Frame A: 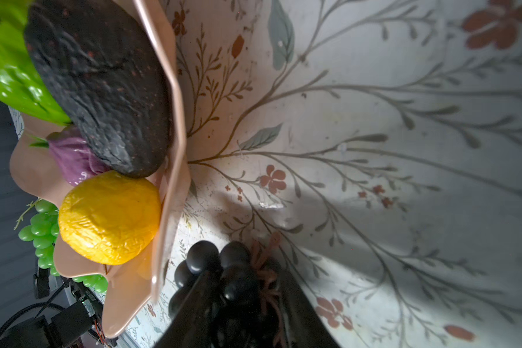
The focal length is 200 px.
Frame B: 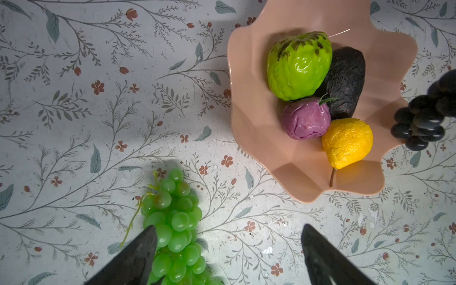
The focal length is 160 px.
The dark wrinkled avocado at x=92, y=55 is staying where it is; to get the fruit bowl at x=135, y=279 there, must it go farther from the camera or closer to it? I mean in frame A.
Closer
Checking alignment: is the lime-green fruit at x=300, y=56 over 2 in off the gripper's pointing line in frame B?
Yep
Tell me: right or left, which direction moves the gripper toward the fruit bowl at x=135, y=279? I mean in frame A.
Left
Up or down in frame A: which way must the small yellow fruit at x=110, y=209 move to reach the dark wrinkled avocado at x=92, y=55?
Up
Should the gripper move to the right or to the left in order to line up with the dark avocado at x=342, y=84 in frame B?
Right
